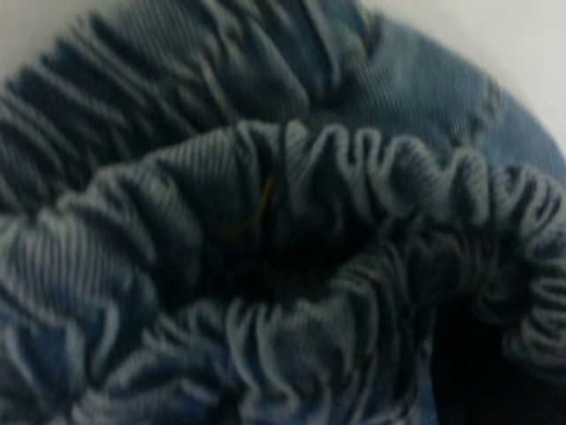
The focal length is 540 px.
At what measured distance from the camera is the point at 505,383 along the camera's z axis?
0.308 feet
